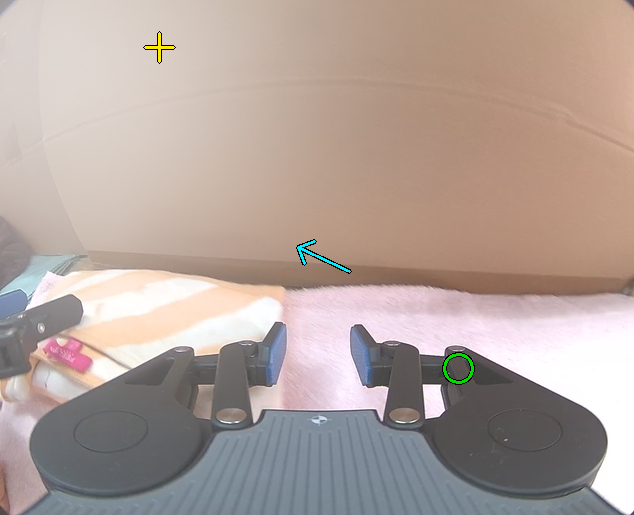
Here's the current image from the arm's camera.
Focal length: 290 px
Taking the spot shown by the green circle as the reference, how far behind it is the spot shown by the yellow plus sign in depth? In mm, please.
65
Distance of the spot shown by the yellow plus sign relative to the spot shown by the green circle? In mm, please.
247
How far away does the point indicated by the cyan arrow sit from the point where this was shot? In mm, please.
240
